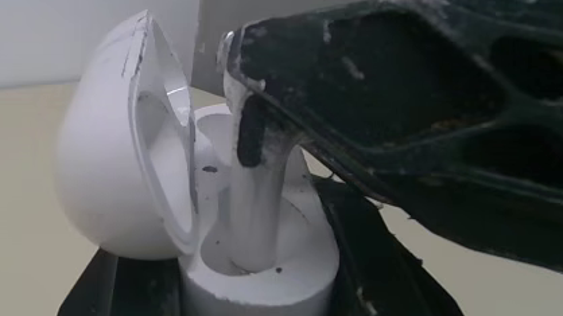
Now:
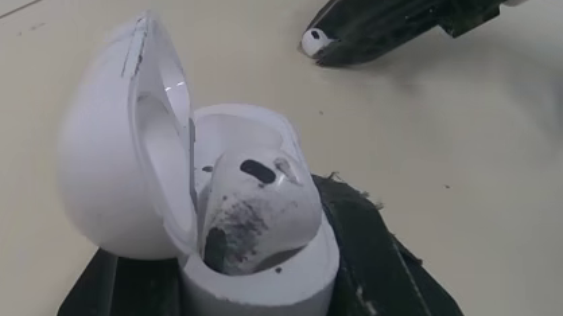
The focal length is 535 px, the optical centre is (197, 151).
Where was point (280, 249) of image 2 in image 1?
moved
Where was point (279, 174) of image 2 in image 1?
moved
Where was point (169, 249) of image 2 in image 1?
on the gripper
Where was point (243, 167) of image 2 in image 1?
moved
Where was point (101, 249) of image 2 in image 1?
on the gripper
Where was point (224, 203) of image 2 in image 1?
moved
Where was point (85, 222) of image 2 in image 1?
on the gripper
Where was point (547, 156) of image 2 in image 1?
out of view
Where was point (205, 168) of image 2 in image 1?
moved
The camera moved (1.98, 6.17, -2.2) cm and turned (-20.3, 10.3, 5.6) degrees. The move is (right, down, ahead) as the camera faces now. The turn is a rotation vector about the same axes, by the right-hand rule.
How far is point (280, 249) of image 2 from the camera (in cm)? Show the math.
In image 1: it moved, so can't triangulate
Depth ≈ 6.4 cm
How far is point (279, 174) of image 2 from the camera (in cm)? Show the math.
In image 1: it moved, so can't triangulate
Depth ≈ 6.8 cm
